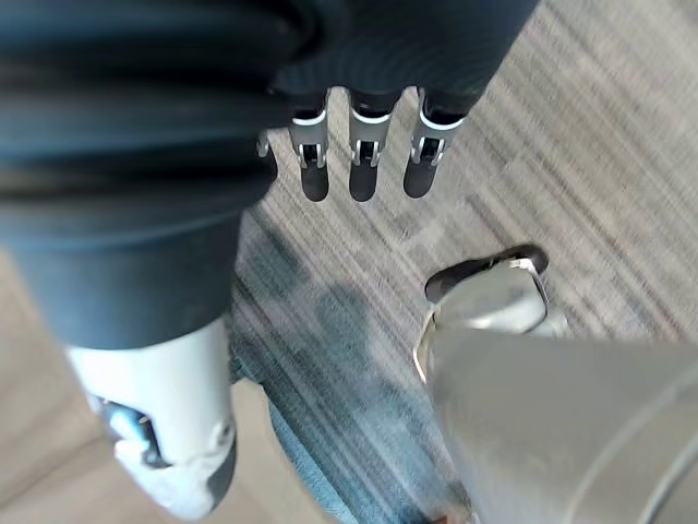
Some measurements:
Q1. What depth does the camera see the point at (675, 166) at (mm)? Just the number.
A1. 482

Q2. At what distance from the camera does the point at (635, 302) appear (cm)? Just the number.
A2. 51.8

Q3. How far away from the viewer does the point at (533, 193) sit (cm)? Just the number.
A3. 52.1

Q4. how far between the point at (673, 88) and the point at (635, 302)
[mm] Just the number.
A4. 325

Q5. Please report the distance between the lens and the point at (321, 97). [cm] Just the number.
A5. 10.7

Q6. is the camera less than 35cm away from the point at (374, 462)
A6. No

